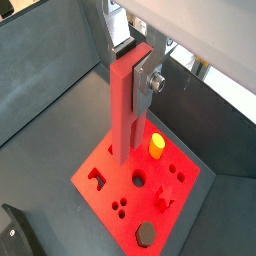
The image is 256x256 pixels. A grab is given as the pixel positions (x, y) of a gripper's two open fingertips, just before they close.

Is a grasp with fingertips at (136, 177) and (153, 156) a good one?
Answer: No

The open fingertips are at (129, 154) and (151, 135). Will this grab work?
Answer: No

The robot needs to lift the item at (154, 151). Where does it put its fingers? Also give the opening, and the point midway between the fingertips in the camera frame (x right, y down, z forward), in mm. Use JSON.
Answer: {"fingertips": [[149, 137], [162, 159]], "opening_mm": 51, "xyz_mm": [77, 38, 393]}

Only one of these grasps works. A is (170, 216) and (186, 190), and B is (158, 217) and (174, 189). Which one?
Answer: B

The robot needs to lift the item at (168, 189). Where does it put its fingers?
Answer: [[154, 184], [172, 212]]

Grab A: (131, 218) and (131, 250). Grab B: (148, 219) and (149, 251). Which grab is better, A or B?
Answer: B

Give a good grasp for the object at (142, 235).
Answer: [[131, 234], [157, 234]]

